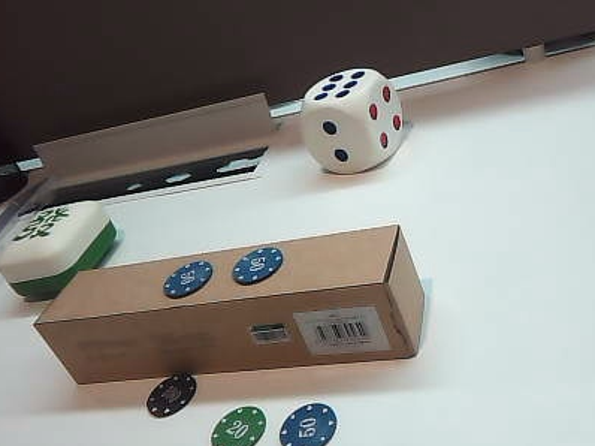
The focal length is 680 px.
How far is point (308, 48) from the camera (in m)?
0.82
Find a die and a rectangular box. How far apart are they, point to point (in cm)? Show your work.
Die: at (355, 120), depth ≈ 66.4 cm
Rectangular box: at (223, 309), depth ≈ 47.6 cm
Offset in the image plane ≈ 18.6 cm
Depth offset = 66.4 − 47.6 = 18.8 cm
Distance = √(offset in the image plane² + depth offset²) = √(18.6² + 18.8²) = 26.4 cm
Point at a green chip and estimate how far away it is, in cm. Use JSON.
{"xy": [238, 431], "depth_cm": 45.9}
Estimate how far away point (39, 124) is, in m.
0.98
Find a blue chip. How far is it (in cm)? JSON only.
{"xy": [308, 427], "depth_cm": 44.0}
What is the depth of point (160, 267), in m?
0.54
